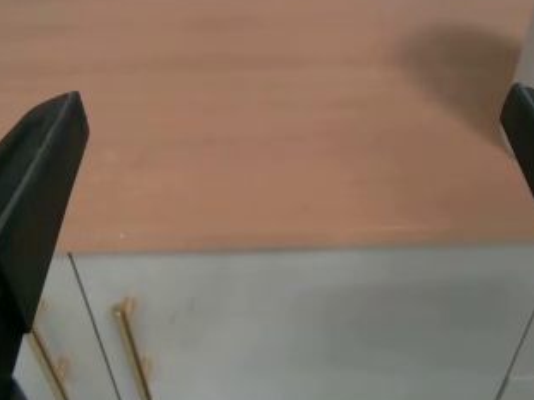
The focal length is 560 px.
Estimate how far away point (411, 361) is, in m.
0.56
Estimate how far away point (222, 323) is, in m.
0.50
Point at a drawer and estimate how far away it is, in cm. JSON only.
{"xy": [347, 332], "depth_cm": 51.7}
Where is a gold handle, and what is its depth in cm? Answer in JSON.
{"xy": [126, 308], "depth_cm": 46.9}
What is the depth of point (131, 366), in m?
0.52
